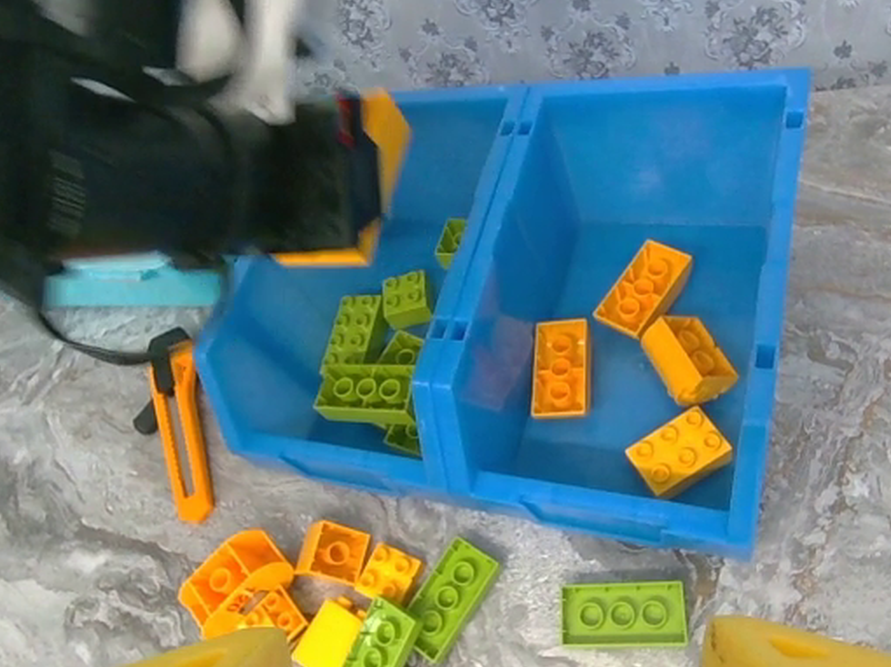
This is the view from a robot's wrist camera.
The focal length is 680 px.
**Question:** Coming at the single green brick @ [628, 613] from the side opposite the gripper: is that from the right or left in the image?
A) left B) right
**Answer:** B

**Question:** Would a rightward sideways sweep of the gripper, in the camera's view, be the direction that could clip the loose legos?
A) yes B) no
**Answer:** B

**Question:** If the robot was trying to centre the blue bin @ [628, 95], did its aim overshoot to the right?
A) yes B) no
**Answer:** B

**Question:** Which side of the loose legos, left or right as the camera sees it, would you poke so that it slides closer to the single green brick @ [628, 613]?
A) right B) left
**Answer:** B

